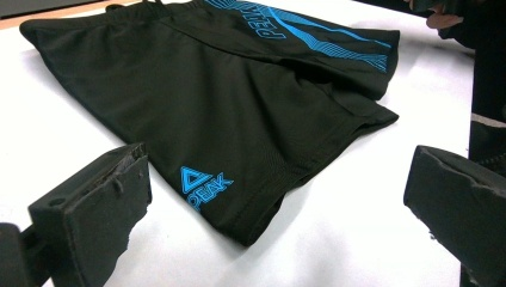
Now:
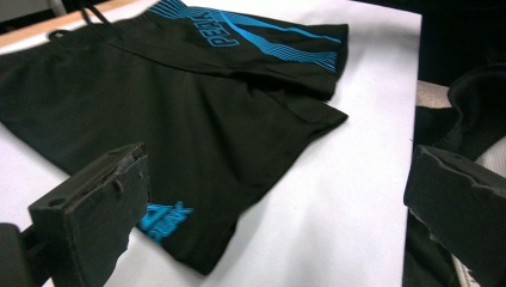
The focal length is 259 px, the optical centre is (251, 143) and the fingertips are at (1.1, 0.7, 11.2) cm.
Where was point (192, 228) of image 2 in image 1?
[234, 198]
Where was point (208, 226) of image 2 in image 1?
[250, 199]
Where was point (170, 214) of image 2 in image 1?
[210, 183]
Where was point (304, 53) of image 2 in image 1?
[353, 53]
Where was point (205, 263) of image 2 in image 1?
[246, 235]
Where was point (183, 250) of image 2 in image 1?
[222, 219]
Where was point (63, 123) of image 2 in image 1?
[112, 86]
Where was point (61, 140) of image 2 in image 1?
[109, 101]
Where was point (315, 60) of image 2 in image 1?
[365, 59]
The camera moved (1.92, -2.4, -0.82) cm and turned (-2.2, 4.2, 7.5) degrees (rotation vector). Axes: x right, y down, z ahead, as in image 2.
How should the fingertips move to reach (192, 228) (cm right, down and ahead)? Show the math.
Same point in image 1: (234, 198)
Lens distortion: small
Corrected for the turn = (234, 198) rotated by (2.2, -4.2, -7.5) degrees = (222, 191)
Parallax in y = 191 - 228 = -37 px
Pixels from centre = 191 - 143 = 48 px
Depth = (focal length * move down - pixels from centre * move ahead) / parallax = (259 * (-2.4) - 48 * (-0.82)) / (-37) = (-621.6 - (-39.36)) / (-37) = -582.24 / (-37) = 15.7 cm
Right of the camera = (x - centre x) * depth / focal length = (192 - 251) * 15.7 / 259 = -3.6 cm
Down from the camera = (y - centre y) * depth / focal length = (228 - 143) * 15.7 / 259 = 5.2 cm
From the fingertips = (right, down, depth) - fingertips = (-3.6, 5.2, 15.7) - (1.1, 0.7, 11.2) = (-4.7, 4.5, 4.5) cm
If I closed now, would that point be between the fingertips? no
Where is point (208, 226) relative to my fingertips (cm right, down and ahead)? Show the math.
Same point in image 1: (250, 199)
Lens distortion: small
Corrected for the turn = (250, 199) rotated by (2.2, -4.2, -7.5) degrees = (238, 190)
Parallax in y = 190 - 226 = -36 px
Pixels from centre = 190 - 143 = 47 px
Depth = (focal length * move down - pixels from centre * move ahead) / parallax = (259 * (-2.4) - 47 * (-0.82)) / (-36) = (-621.6 - (-38.54)) / (-36) = -583.06 / (-36) = 16.2 cm
Right of the camera = (x - centre x) * depth / focal length = (208 - 251) * 16.2 / 259 = -2.7 cm
Down from the camera = (y - centre y) * depth / focal length = (226 - 143) * 16.2 / 259 = 5.2 cm
From the fingertips = (right, down, depth) - fingertips = (-2.7, 5.2, 16.2) - (1.1, 0.7, 11.2) = (-3.8, 4.5, 5.0) cm
If I closed now, would that point be between the fingertips? no
